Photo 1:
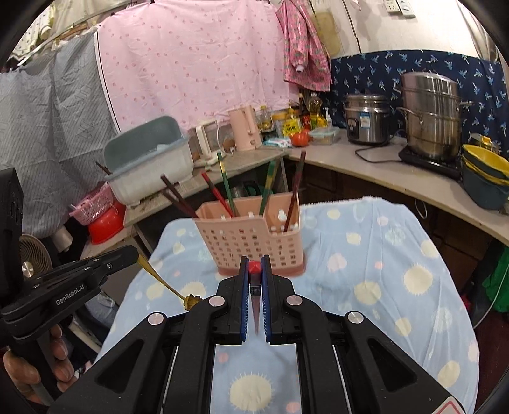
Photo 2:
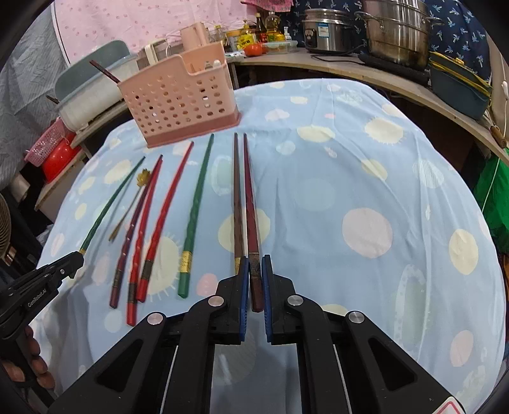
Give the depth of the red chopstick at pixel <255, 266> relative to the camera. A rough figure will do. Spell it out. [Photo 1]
Eleven centimetres
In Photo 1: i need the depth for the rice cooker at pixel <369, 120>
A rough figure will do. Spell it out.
Seventy-four centimetres
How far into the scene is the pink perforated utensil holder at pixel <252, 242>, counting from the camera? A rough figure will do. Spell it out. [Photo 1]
Thirty-four centimetres
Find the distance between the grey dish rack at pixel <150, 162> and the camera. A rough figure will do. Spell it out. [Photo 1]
Seventy centimetres
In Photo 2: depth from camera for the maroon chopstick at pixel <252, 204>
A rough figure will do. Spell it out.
Eighteen centimetres
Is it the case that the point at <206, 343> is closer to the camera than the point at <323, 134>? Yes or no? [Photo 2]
Yes
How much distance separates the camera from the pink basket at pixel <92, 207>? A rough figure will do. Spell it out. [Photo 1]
Sixty-nine centimetres
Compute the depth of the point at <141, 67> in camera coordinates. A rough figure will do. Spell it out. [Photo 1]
Sixty-seven centimetres
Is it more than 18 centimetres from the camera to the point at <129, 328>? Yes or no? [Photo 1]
Yes
